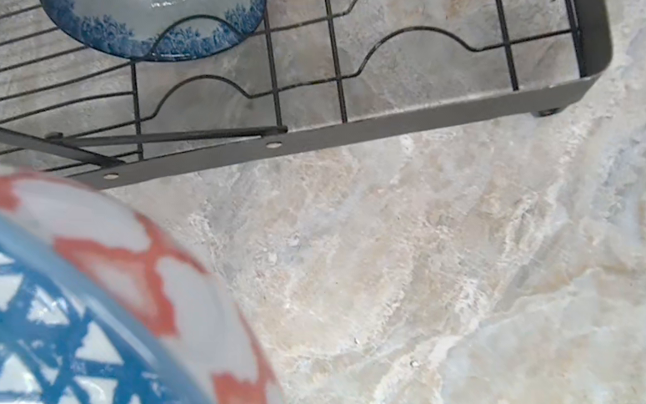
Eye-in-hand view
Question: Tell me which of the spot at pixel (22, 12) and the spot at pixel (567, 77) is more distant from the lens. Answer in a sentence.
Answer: The spot at pixel (22, 12) lies farther out.

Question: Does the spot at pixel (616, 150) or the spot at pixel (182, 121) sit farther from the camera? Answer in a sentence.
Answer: The spot at pixel (182, 121) is further.

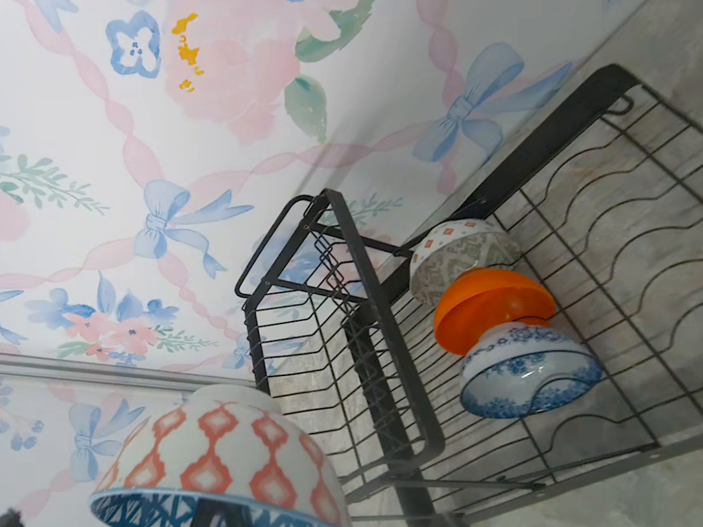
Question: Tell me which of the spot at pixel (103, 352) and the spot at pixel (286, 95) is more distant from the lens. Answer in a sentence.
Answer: The spot at pixel (103, 352) lies farther out.

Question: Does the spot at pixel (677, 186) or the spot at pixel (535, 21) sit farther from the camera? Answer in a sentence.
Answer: The spot at pixel (535, 21) is further.

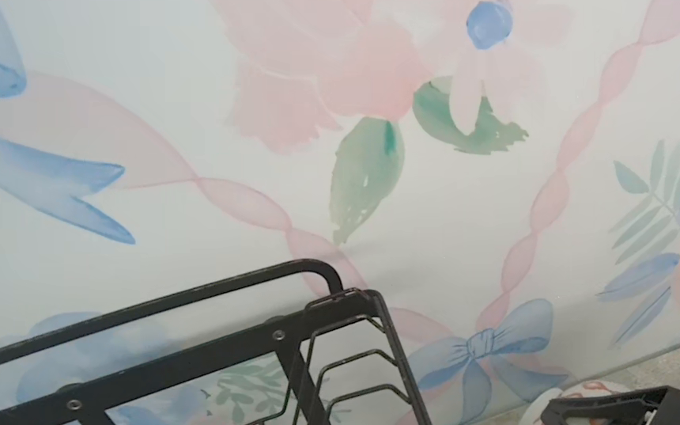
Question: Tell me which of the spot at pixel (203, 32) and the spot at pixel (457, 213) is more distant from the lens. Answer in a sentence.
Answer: The spot at pixel (457, 213) lies farther out.

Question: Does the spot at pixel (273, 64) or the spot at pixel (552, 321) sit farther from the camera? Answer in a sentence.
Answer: The spot at pixel (552, 321) is further.

